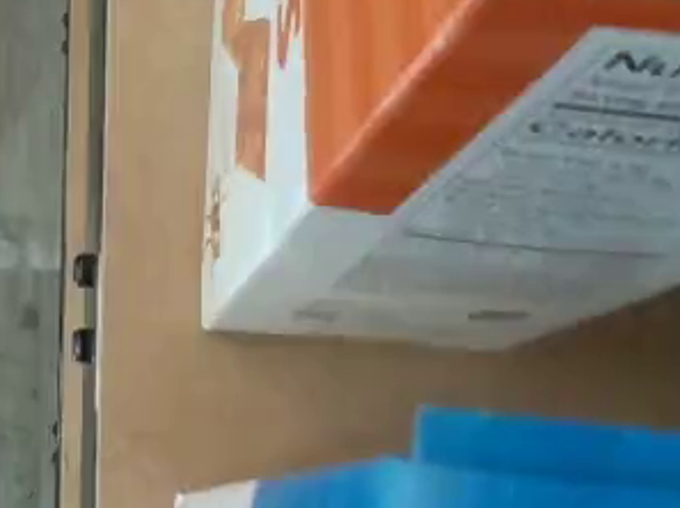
Please tell me the depth of the spot at (353, 12) as seen from the camera. Round it. Write numbers in words.
seventeen centimetres
I'm wondering how far the spot at (617, 328) is from the spot at (447, 179). Round it. Write numbers in words.
seventeen centimetres
please estimate depth for the spot at (207, 19)
Round it. Write numbers in words.
thirty-three centimetres
Which is farther out, the spot at (447, 179) or the spot at (269, 300)?
the spot at (269, 300)
Is the spot at (617, 328) located more distant from the camera compared to the spot at (536, 147)? (Y/N)
Y
Depth reading at the spot at (246, 200)? Round it. Write numbers in words.
twenty-five centimetres
